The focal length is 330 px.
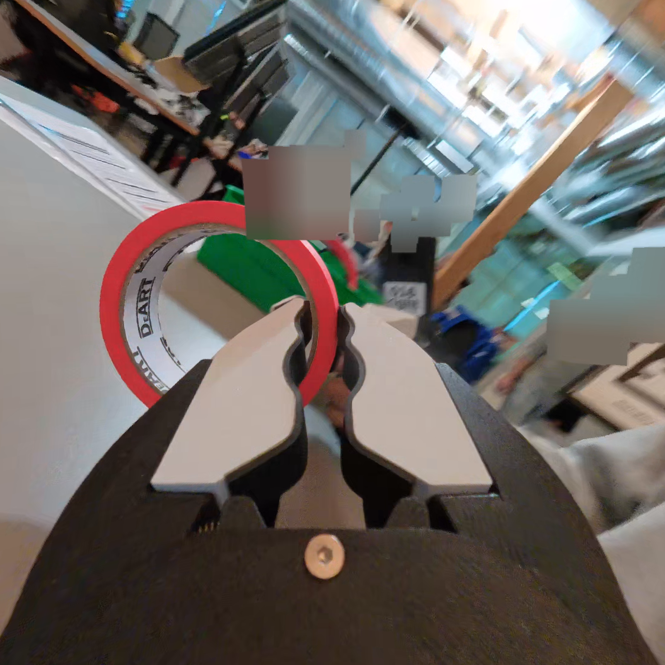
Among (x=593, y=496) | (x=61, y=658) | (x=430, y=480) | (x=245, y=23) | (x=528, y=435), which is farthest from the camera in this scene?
(x=245, y=23)

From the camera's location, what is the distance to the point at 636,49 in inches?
75.38

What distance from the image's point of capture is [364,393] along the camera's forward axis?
8.4 cm

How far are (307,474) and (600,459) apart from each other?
1.039 ft

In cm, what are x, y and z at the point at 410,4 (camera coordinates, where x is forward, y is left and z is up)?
(401.4, -93.8, 397.6)

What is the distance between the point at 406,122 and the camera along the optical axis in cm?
295.6

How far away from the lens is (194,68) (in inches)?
36.35

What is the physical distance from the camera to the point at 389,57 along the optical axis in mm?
4218

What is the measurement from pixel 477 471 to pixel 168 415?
6.8 cm

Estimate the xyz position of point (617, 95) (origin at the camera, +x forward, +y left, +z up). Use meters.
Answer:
(2.352, -2.003, 1.674)

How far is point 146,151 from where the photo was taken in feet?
9.12

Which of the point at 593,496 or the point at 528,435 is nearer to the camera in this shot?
the point at 593,496

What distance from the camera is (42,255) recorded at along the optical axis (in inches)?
9.52

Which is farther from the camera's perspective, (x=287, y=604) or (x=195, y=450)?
(x=195, y=450)

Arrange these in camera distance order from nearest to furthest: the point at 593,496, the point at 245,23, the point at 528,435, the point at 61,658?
the point at 61,658, the point at 593,496, the point at 528,435, the point at 245,23

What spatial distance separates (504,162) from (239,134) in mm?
4010

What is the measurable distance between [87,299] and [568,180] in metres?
4.53

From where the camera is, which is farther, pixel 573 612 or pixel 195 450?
pixel 195 450

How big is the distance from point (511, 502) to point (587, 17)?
9.582 feet

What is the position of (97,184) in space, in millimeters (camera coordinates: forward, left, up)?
(413, 295, 186)

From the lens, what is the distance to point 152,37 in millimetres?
2718

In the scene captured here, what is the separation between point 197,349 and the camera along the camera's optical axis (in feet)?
0.92

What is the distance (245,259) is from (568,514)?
0.42 metres
